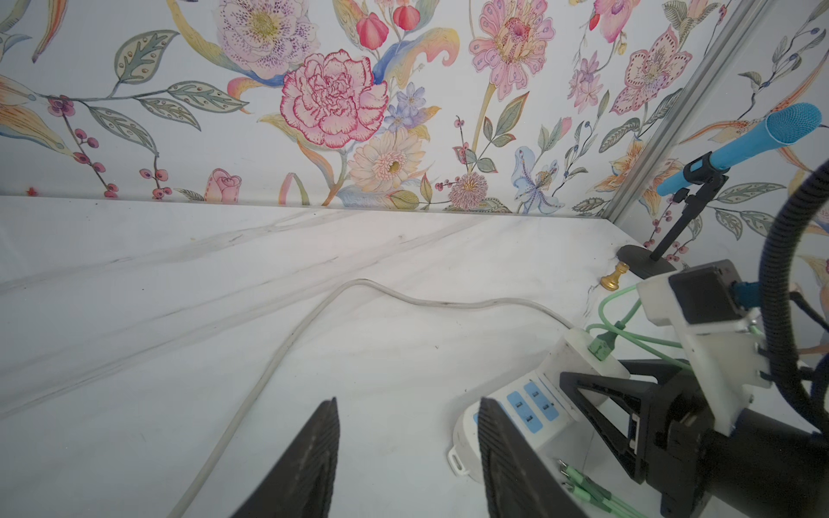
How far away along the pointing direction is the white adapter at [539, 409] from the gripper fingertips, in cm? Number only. 11.3
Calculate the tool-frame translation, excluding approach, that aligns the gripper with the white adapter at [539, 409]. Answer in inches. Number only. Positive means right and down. [4.6, 5.9]
